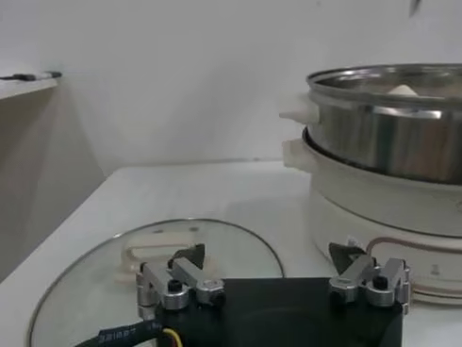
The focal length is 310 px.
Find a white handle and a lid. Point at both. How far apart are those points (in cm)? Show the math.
White handle: pixel (298, 108), depth ≈ 35.0 cm
Lid: pixel (86, 304), depth ≈ 35.1 cm
Difference across the image ≈ 32.8 cm
Depth difference = 35.1 - 35.0 = 0.1 cm
Straight-line distance = √(difference across the image² + depth difference²) = √(32.8² + 0.1²) = 32.8 cm
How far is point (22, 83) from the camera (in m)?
0.564
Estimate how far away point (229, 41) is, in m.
0.623
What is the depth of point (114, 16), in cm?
60.4
